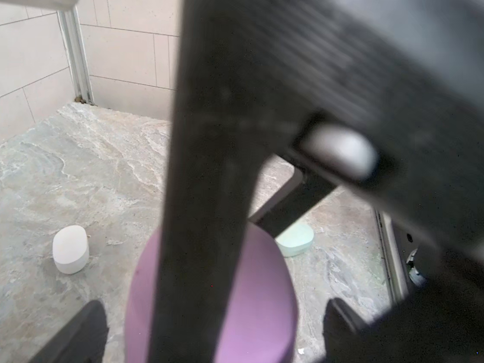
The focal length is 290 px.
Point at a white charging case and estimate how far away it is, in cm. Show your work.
Location: (70, 249)
Opposite edges: (67, 226), (73, 273)
Size in the image = sqrt((73 - 67)^2 + (273 - 226)^2) = 47 px
Physical size: about 6.0 cm
Depth = focal length * physical size / size in the image = 290 * 6.0 / 47 = 37.0 cm
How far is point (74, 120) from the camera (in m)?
0.680
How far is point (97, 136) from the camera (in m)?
0.630
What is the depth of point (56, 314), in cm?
32.9
